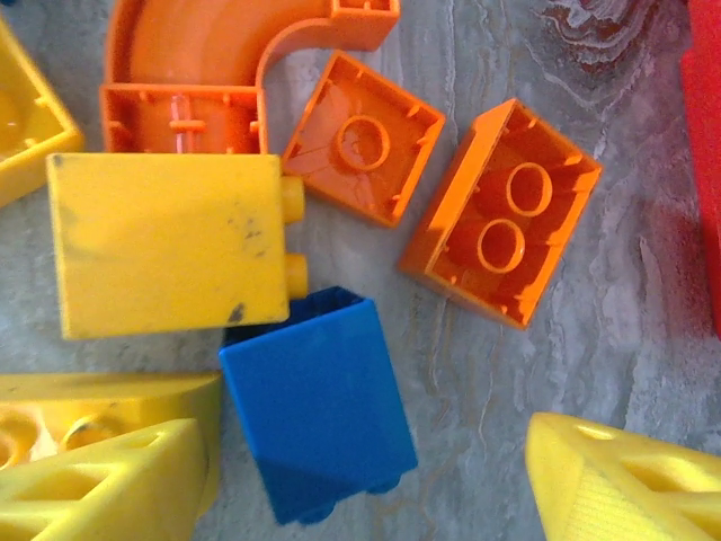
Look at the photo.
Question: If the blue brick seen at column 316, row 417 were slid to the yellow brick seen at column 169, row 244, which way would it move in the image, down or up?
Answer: Up

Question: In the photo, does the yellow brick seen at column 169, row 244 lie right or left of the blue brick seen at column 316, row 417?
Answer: Left

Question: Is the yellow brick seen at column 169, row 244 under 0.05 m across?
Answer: Yes

